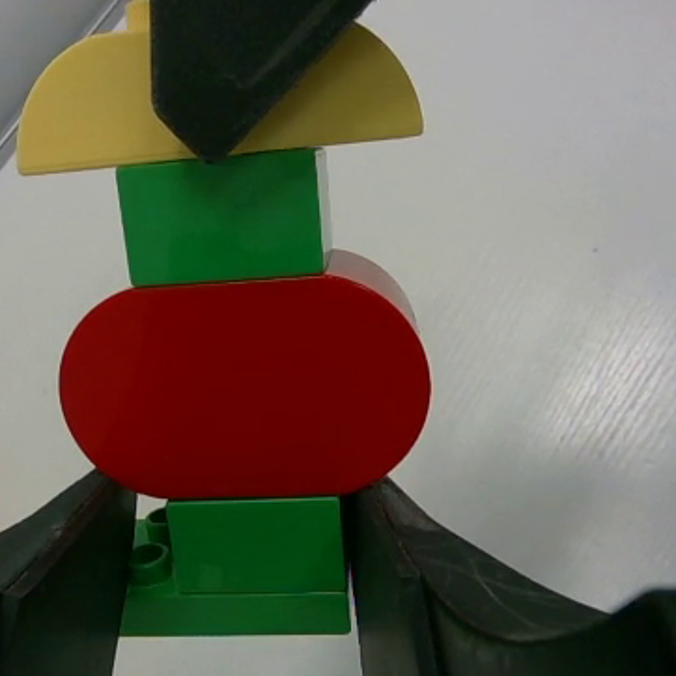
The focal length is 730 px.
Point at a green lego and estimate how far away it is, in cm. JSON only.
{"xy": [247, 215], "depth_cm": 11.1}
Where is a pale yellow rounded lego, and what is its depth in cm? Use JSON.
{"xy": [88, 118], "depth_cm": 11.0}
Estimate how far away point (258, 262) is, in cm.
11.4
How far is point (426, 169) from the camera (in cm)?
48.3
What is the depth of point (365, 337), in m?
0.115
